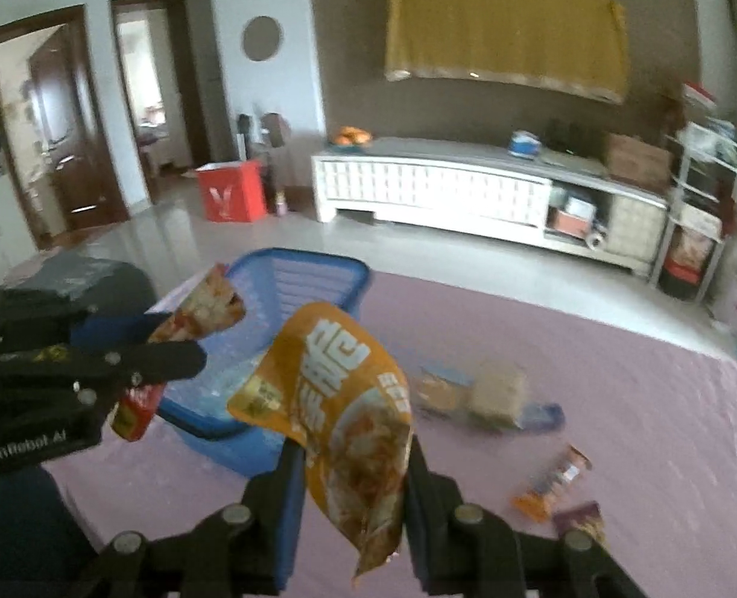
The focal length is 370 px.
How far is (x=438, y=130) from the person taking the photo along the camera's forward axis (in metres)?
1.72

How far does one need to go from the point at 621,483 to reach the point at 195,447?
0.46 meters

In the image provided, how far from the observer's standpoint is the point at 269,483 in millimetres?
81

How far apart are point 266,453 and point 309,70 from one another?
201.7 cm

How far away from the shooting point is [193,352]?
0.530 ft

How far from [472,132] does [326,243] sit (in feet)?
3.00

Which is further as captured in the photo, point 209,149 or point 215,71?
point 209,149

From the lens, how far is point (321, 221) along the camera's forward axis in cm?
189.8

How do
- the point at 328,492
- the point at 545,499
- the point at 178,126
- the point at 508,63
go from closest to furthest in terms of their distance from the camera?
the point at 328,492, the point at 545,499, the point at 508,63, the point at 178,126

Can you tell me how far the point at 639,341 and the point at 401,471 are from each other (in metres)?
0.55

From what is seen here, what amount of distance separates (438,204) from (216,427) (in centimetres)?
152.8

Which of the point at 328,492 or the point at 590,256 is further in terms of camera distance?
the point at 590,256

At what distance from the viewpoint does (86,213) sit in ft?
8.01

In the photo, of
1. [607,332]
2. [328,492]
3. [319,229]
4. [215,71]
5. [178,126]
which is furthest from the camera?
[178,126]

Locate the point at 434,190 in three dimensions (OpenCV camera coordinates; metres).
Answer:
(0.292, -0.486, 1.580)

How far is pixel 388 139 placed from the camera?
177.4 cm

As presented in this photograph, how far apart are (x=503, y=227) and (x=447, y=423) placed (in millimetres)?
1357

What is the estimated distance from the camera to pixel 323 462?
0.10 m

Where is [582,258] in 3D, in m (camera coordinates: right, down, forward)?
(0.983, -0.214, 1.495)

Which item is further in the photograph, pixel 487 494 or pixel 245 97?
pixel 245 97

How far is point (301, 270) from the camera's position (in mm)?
441

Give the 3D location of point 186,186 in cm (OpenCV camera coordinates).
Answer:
(-161.0, -106.7, 295.4)

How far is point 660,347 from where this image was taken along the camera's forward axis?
1.445 ft
